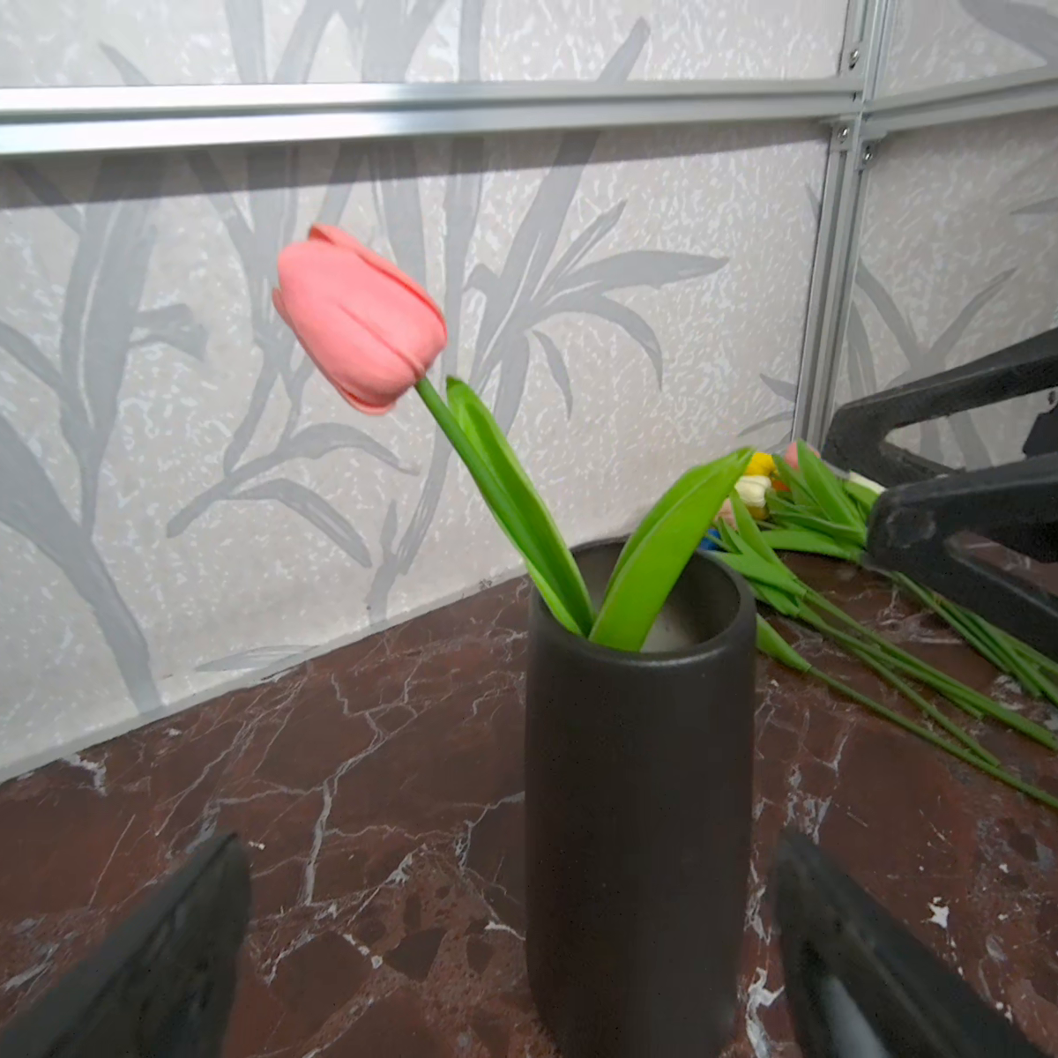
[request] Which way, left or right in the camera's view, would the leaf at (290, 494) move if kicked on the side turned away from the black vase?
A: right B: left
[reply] A
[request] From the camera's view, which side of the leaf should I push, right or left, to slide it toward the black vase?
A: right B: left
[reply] B
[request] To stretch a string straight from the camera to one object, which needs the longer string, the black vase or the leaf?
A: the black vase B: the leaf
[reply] B
